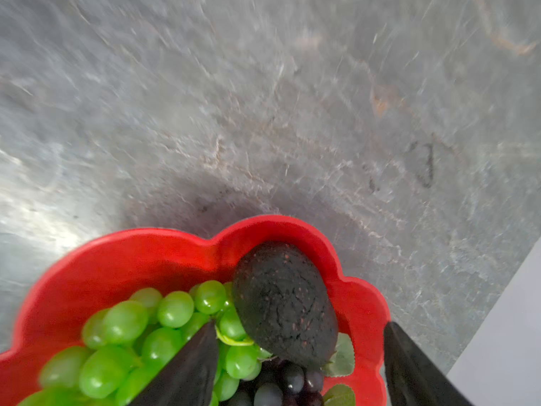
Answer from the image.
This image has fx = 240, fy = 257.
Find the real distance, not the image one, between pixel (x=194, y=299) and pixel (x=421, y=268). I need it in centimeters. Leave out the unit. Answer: 22.5
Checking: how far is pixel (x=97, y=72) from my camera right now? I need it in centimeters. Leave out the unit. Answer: 14.7
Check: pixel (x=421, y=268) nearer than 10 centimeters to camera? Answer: nope
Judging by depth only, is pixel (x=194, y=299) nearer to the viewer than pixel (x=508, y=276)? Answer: yep
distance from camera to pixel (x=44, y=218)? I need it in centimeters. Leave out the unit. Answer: 15.3
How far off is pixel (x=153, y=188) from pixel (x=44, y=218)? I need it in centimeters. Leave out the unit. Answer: 5.7
